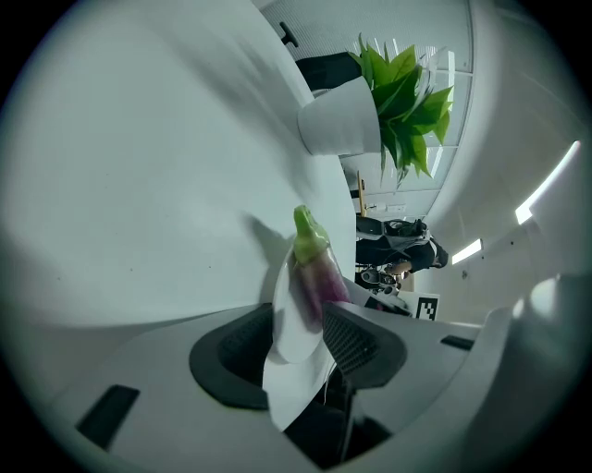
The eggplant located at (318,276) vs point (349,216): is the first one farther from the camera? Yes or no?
No.
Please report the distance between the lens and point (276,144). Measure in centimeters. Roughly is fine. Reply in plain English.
The depth of point (276,144) is 12 cm.
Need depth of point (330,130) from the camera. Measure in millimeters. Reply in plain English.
The depth of point (330,130) is 145 mm.
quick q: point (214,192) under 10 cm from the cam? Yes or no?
Yes.
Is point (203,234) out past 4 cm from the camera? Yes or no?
Yes.
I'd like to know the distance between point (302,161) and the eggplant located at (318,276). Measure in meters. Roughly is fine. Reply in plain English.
As the crow flies, point (302,161) to the eggplant located at (318,276) is 0.14 m.
